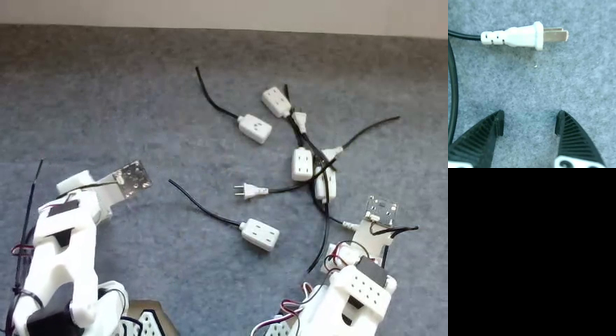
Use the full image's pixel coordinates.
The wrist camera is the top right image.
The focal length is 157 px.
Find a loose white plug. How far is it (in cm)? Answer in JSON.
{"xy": [518, 35], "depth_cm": 10.7}
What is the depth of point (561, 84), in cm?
12.9
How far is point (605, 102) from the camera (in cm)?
13.3
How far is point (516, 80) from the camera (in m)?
0.13
